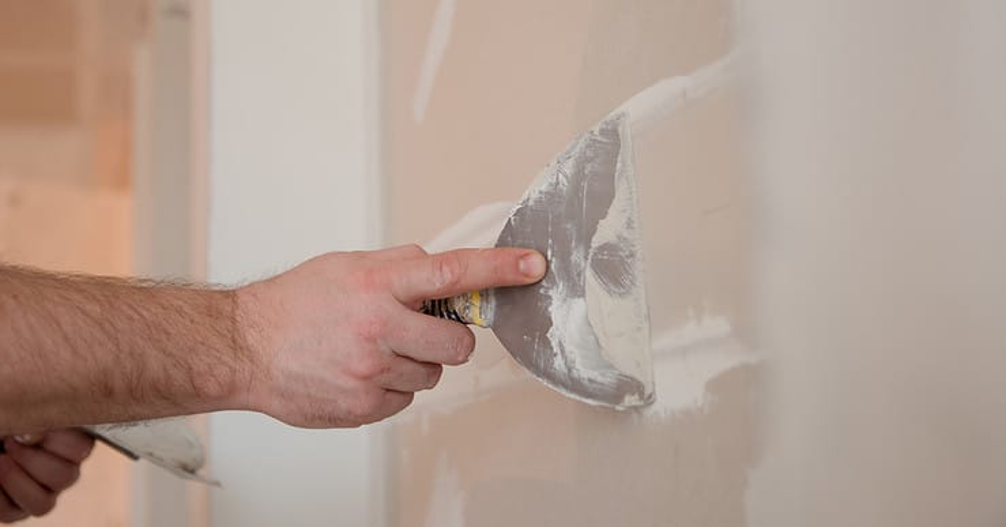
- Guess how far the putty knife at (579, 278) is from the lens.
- 88.1 cm
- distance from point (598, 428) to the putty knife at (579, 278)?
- 11.8 cm
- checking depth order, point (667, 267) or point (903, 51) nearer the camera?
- point (903, 51)
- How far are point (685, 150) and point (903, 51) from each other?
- 15.1 cm
